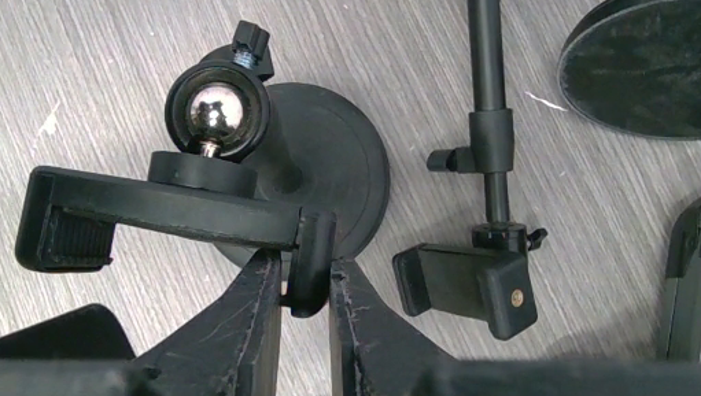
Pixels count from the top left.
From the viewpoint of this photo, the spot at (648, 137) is 33.9 cm away.
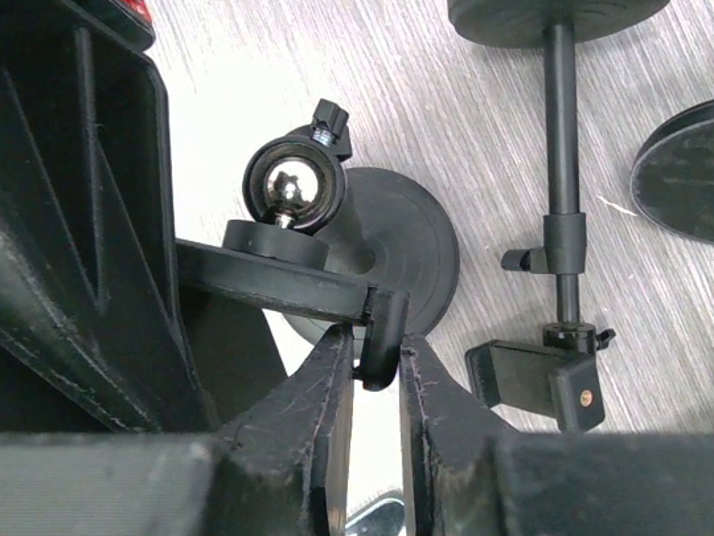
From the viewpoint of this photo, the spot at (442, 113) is 34.9 cm away.
